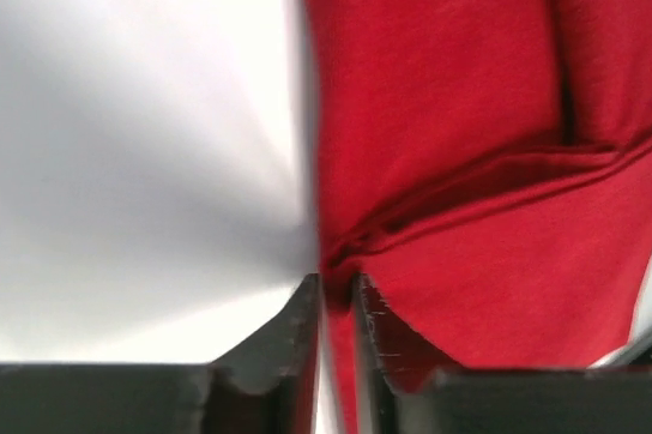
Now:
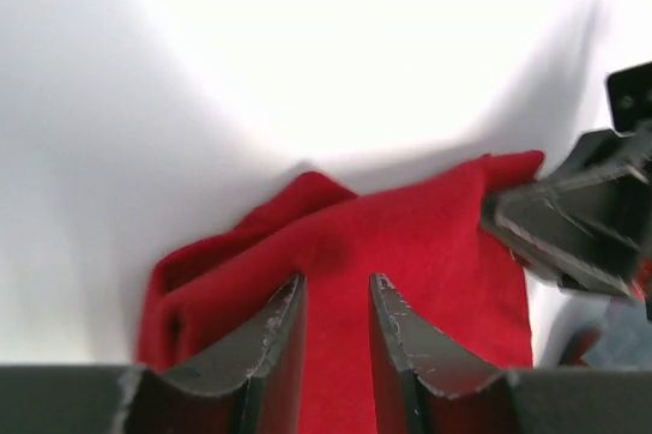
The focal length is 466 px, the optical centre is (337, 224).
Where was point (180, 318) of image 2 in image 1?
moved
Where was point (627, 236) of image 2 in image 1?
out of view
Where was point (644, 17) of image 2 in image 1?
out of view
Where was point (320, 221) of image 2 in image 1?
moved
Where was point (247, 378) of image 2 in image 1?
on the gripper
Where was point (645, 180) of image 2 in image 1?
out of view
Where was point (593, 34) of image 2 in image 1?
out of view
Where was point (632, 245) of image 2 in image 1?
out of view
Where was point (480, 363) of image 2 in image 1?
on the gripper
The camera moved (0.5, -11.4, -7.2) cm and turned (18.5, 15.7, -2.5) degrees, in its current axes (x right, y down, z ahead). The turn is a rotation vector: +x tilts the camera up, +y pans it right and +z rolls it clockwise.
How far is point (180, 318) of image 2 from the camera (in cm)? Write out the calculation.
Same point in image 1: it moved, so can't triangulate
Estimated depth ≈ 12.6 cm
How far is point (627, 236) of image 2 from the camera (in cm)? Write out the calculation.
Same point in image 1: out of view, so can't triangulate
Estimated depth ≈ 22.6 cm
